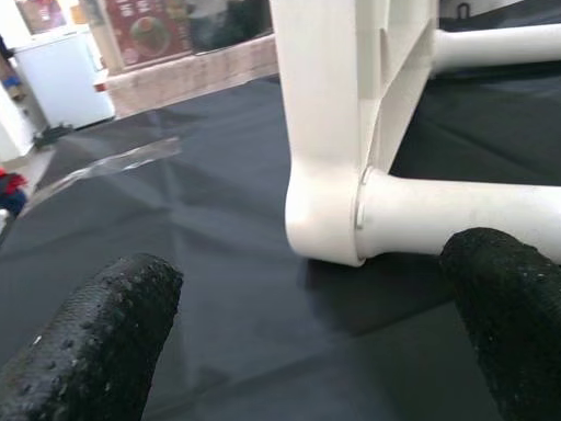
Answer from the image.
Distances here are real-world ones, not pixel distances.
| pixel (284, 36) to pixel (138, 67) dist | 39.9 in |
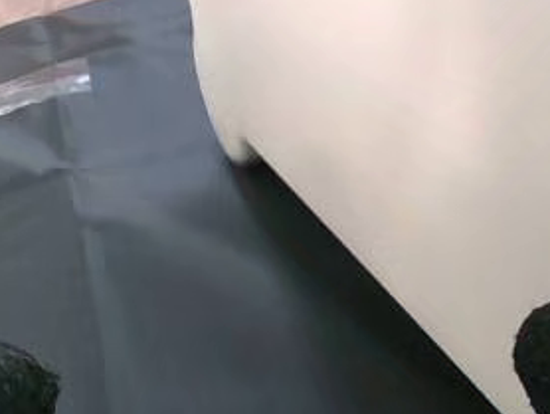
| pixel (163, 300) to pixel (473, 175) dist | 5.2 in |
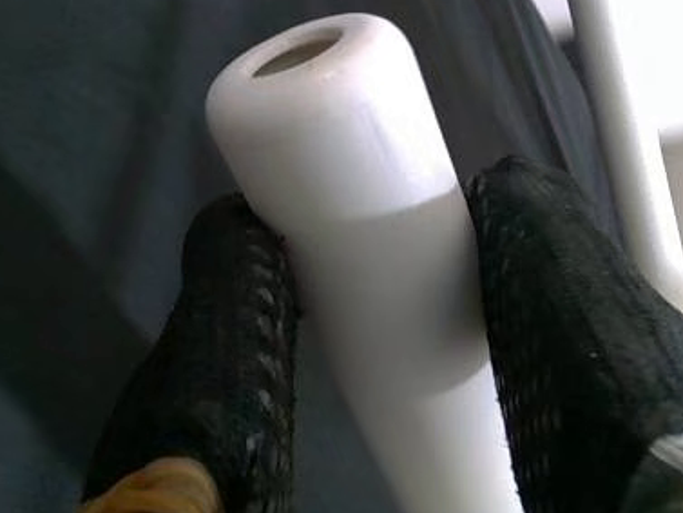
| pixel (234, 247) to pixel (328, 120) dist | 0.7 in |
